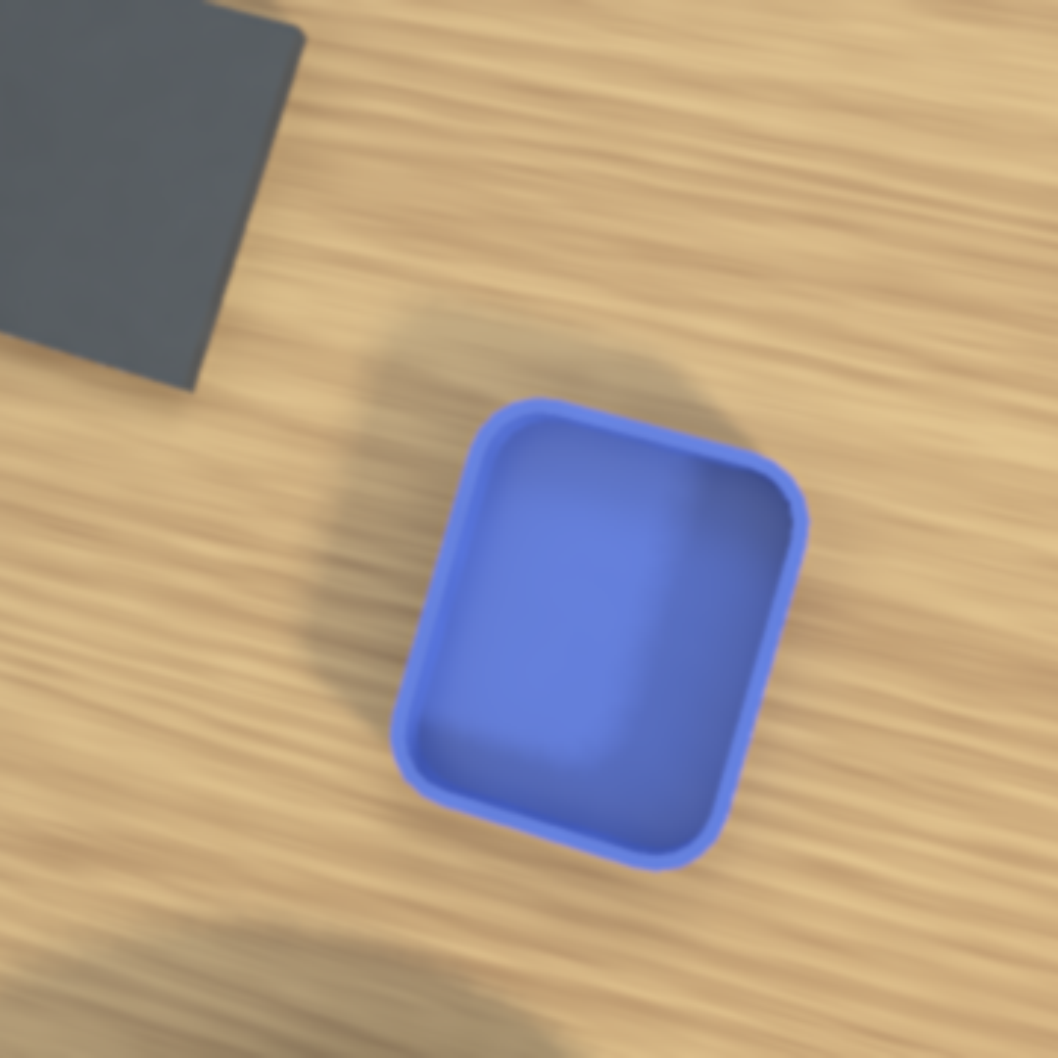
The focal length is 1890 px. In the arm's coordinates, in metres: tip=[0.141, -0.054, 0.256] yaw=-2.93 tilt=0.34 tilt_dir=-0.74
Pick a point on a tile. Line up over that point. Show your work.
Tile: at (83, 174)
Going straight down, the gripper lands at: (706, 772)
Error right in the picture ≈ -0.158 m
Error up in the picture ≈ 0.153 m
Picture right, in the arm's axes = (cos(yaw), sin(yaw)) = (cos(-2.93), sin(-2.93)) = (-0.978, -0.210)
Picture up, in the arm's axes = (-sin(yaw), cos(yaw)) = (0.210, -0.978)
Move = error right · picture right + error up · picture up = -0.158 · (-0.978, -0.210) + 0.153 · (0.210, -0.978) = (0.187, -0.116) m
New position = tip + move = (0.141, -0.054) + (0.187, -0.116) = (0.328, -0.170) m
Length of the move = √(0.187² + (-0.116)²) = 0.220 m
Lined up to begin with (within 0.02 m)? 0.220 ≥ 0.02, so no
